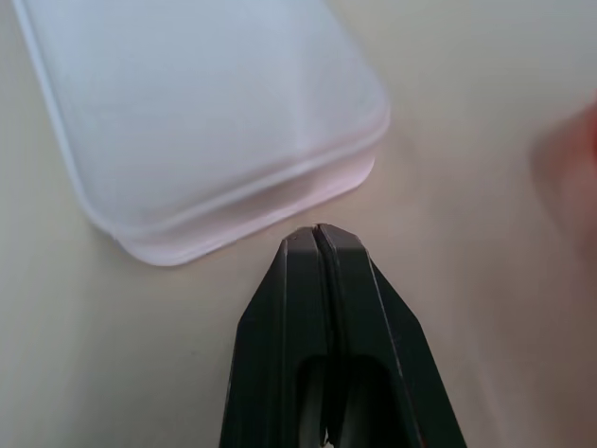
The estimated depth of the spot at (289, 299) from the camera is 6.2 cm.
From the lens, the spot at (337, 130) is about 9.5 cm away.
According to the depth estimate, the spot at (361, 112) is 9.8 cm from the camera.
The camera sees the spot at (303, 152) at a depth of 9.2 cm.
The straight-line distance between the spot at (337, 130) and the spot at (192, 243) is 4.8 cm.
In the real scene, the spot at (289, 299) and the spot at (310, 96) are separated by 6.0 cm, point to point.
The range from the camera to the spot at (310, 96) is 10.0 cm.
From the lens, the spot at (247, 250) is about 10.4 cm away.
